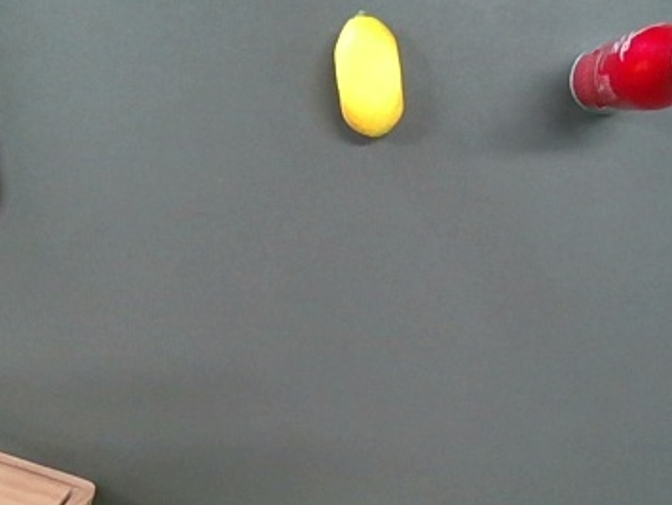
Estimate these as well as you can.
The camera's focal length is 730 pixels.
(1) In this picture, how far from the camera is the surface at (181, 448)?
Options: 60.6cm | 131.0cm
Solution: 60.6cm
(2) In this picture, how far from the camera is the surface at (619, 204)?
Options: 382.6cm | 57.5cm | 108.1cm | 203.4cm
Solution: 57.5cm
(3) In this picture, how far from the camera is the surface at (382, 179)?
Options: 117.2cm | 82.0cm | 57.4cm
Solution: 57.4cm
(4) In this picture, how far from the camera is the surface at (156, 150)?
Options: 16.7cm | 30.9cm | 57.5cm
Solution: 57.5cm
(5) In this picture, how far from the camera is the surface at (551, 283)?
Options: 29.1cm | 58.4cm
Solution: 58.4cm
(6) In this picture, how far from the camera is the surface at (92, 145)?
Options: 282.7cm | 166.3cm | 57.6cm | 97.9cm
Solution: 57.6cm
